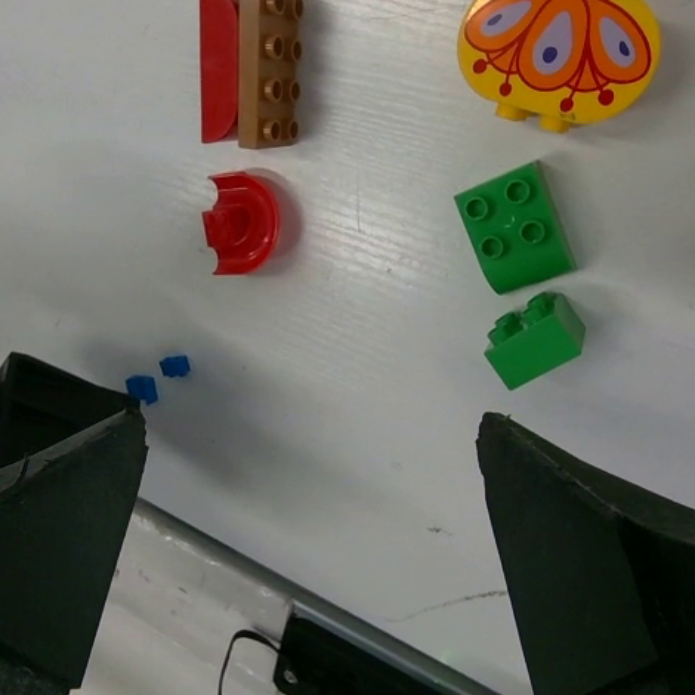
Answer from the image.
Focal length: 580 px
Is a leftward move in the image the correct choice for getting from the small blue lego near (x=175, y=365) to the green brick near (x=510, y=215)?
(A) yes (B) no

B

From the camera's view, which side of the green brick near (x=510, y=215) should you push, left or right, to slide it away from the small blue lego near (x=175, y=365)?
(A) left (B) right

A

